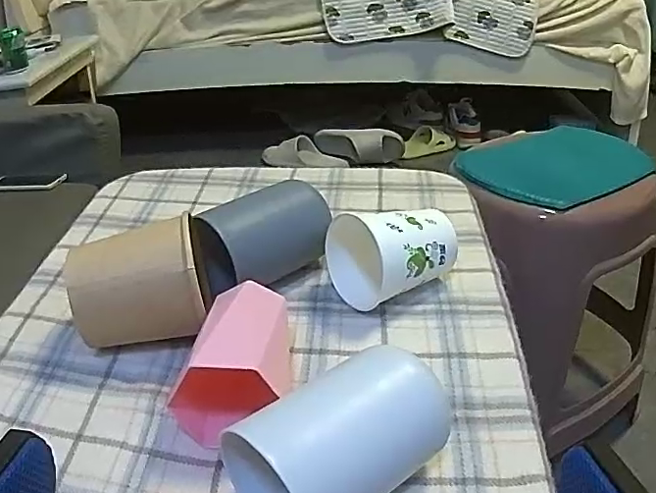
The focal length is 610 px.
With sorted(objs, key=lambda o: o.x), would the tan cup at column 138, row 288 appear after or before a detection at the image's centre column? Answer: before
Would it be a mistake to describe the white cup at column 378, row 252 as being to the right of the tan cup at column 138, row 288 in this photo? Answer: no
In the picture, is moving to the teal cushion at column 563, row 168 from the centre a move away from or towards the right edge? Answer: towards
